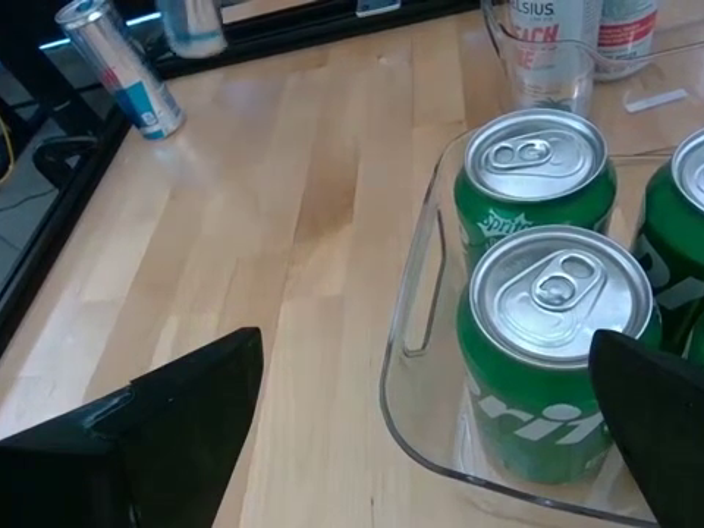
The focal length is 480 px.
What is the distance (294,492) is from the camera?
0.834 ft

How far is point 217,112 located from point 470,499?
46.2cm

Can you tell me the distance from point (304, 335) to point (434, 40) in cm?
35.9

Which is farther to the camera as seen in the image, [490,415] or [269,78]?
[269,78]

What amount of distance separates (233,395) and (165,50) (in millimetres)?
656

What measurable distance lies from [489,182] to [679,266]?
73 millimetres

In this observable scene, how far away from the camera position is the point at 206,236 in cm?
40.6

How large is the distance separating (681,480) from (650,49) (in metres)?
0.409

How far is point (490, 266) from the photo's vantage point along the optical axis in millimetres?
159

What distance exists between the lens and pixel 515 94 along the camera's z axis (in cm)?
35.3

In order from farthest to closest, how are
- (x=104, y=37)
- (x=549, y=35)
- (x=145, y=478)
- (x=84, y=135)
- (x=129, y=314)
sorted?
(x=84, y=135)
(x=104, y=37)
(x=129, y=314)
(x=549, y=35)
(x=145, y=478)

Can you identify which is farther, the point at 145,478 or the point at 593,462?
the point at 593,462

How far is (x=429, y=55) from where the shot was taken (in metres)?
0.486

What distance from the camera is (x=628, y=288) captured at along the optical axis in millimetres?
141

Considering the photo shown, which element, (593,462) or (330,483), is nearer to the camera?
(593,462)

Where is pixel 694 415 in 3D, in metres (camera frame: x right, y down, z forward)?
(0.054, 0.024, 0.072)

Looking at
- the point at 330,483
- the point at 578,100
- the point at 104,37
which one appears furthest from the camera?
the point at 104,37

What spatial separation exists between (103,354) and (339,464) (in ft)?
0.678

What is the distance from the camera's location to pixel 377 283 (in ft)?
1.067

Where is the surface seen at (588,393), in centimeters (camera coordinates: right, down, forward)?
(7.0, 3.8, 13.7)

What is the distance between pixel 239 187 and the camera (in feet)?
1.432

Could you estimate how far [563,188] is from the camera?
0.171 meters

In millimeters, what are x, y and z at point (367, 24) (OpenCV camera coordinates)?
(18, -274, 543)
